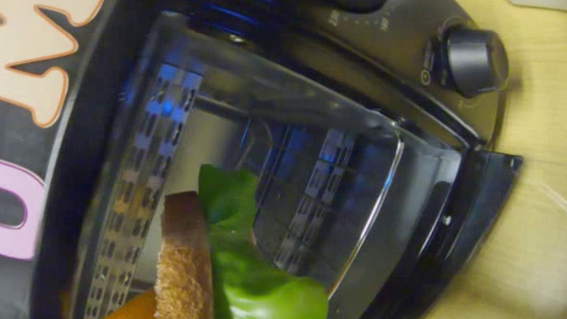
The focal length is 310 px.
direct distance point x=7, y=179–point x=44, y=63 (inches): 10.4
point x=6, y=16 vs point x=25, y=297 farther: point x=25, y=297
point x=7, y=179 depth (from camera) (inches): 15.8
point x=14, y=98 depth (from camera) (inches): 15.0
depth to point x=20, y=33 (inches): 14.0
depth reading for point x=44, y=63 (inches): 15.6
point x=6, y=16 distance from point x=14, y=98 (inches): 7.6
